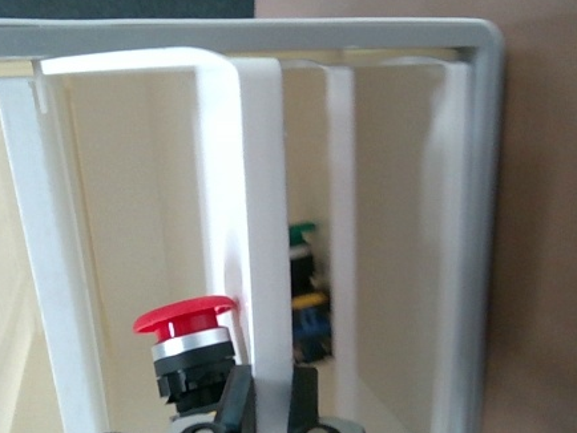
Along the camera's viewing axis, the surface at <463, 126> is 0.261 m out.
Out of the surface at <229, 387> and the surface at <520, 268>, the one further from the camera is the surface at <520, 268>.
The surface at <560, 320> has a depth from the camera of 0.242 m.
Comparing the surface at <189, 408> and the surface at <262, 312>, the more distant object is the surface at <189, 408>.
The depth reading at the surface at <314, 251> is 0.286 m.
